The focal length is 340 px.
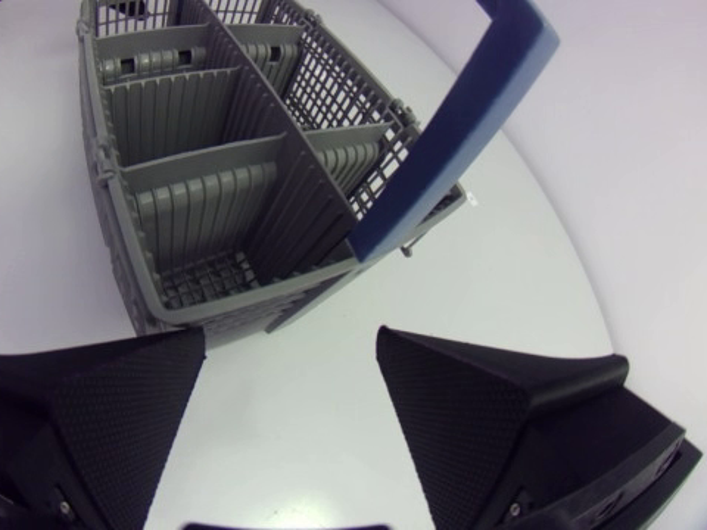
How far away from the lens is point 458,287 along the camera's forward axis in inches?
12.28

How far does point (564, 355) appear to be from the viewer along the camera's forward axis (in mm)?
373

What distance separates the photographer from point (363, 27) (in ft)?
1.634

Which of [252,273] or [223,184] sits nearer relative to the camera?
[223,184]

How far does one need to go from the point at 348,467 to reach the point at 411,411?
0.143 metres

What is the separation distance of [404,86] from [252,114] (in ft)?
1.201

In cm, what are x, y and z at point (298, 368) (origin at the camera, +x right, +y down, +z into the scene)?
(-3.4, 6.7, 20.7)

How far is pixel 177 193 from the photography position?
124 mm

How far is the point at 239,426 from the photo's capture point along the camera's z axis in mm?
174

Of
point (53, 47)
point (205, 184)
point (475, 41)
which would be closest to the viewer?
point (205, 184)

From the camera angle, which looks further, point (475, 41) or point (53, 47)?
point (475, 41)

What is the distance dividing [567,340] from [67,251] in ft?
1.805

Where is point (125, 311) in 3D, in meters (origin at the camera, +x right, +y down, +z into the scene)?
(-0.134, 0.030, 0.165)

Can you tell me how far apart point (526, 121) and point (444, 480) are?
2.107 ft

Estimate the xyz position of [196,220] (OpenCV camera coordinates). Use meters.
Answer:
(-0.073, -0.021, 0.145)

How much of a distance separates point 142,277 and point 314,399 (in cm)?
15.4

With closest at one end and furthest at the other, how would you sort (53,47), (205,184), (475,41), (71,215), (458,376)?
(458,376), (205,184), (71,215), (53,47), (475,41)

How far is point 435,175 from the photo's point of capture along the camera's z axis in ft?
0.251

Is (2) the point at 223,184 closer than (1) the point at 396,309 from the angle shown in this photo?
Yes

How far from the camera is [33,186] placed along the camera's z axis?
0.152 m

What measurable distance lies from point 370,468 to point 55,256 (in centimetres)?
25.4

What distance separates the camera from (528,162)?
22.21 inches

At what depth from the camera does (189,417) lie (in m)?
0.162
